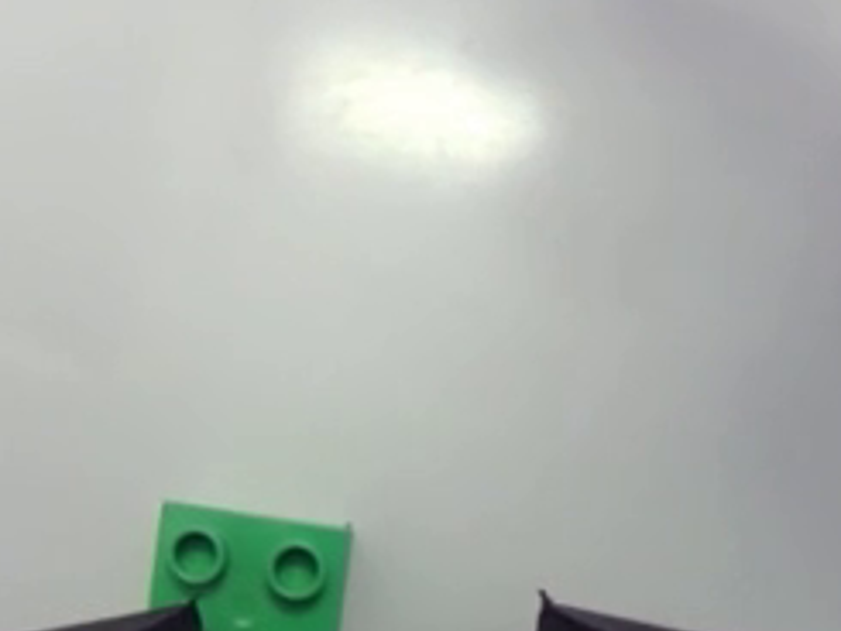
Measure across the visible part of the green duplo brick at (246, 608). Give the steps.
True size ≈ 3.1 cm
Endpoints: (151, 594), (338, 622)
Size in the image = √((338 − 151)² + (622 − 594)²) = 189 px
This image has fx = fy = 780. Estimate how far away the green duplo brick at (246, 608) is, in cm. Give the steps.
Distance from the camera = focal length × true size / size in the image = 780 × 3.1 / 189 = 12.8 cm
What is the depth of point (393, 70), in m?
0.156
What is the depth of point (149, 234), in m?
0.150
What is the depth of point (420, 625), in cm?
14.0
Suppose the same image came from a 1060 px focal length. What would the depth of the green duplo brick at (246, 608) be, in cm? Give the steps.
Distance from the camera = focal length × true size / size in the image = 1060 × 3.1 / 189 = 17.4 cm
